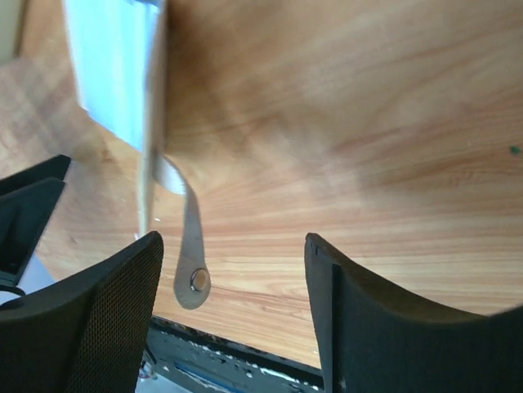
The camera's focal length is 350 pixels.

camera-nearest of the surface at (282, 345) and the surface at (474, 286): The surface at (474, 286).
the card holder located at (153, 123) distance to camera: 205 mm.
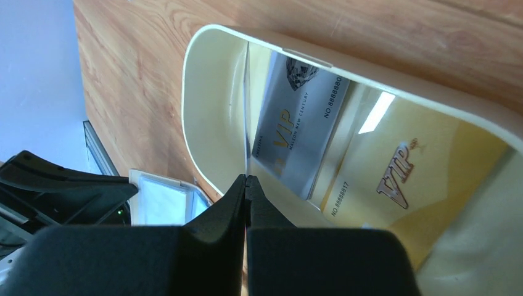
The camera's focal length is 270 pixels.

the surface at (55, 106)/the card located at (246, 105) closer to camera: The card located at (246, 105).
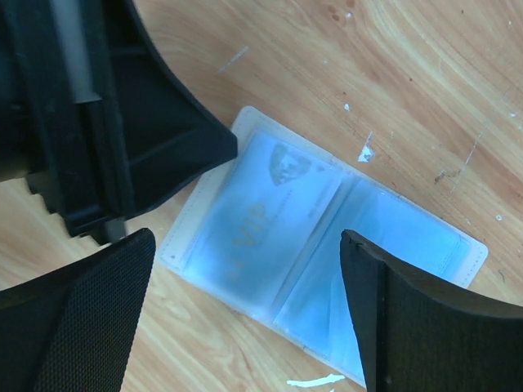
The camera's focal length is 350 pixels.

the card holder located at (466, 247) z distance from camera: 195 mm.
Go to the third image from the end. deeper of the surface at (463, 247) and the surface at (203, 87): The surface at (203, 87).
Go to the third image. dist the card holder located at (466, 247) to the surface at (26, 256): 267 mm.
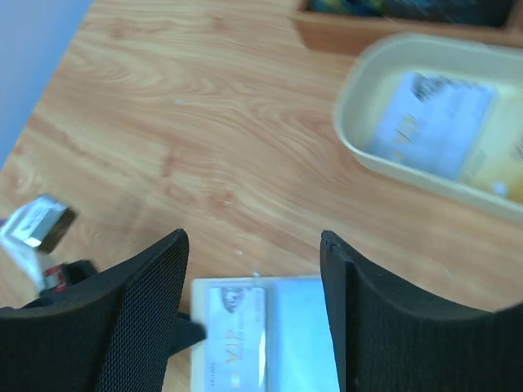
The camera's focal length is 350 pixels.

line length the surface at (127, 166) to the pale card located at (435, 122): 337 mm.
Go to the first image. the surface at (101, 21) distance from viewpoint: 183 mm.
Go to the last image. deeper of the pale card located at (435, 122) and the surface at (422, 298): The pale card located at (435, 122).
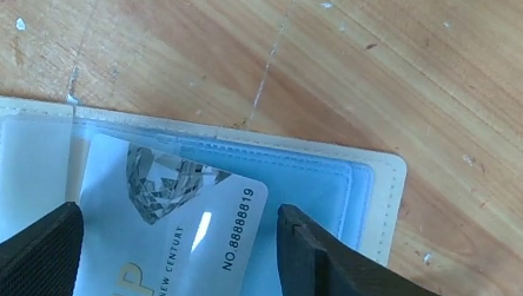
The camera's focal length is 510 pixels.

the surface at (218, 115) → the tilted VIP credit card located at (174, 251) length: 42 mm.
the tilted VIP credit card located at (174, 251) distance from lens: 145 mm.
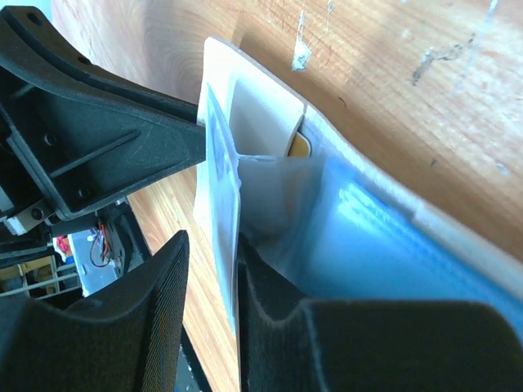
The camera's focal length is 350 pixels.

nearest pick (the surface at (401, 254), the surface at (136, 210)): The surface at (401, 254).
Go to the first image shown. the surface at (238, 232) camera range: 236 mm.
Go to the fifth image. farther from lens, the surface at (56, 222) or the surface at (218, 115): The surface at (218, 115).
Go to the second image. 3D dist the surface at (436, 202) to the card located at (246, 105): 131 mm.
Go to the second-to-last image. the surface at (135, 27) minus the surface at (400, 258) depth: -23 mm.
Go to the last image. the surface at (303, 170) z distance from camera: 115 mm.
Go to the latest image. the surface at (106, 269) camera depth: 443 mm.
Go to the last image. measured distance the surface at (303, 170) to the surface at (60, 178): 117 mm.
